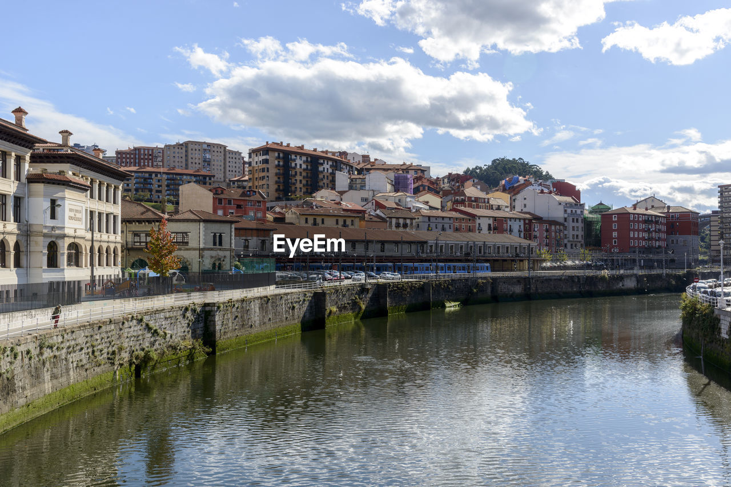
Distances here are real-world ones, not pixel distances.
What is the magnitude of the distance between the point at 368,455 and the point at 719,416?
18231 millimetres

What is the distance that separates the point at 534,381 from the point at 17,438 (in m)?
28.1

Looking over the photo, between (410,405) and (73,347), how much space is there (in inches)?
655

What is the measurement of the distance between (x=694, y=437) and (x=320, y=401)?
1779cm

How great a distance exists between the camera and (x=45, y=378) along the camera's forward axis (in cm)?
2689

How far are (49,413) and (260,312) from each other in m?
24.0

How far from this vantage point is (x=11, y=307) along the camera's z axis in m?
30.0

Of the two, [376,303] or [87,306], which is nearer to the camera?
[87,306]

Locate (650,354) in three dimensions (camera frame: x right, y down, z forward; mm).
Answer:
(22028, 8622, 48312)

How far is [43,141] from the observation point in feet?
162

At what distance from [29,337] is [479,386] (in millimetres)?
23974

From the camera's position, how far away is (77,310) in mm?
31719

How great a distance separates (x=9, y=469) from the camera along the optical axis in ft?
73.0

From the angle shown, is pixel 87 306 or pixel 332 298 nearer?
pixel 87 306

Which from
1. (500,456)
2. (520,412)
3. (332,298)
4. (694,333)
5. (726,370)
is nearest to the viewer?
(500,456)

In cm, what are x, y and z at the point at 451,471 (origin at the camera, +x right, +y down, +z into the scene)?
(324, 861, 2361)

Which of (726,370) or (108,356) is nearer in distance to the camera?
(108,356)

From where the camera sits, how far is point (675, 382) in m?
38.0

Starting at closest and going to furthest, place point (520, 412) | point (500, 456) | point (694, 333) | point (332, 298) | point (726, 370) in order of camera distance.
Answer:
1. point (500, 456)
2. point (520, 412)
3. point (726, 370)
4. point (694, 333)
5. point (332, 298)

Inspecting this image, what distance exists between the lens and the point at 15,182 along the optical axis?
1726 inches

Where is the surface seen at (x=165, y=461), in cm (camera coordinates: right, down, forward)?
(-777, 851, 2436)

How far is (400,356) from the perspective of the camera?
46.9 metres

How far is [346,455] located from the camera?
25.1 m
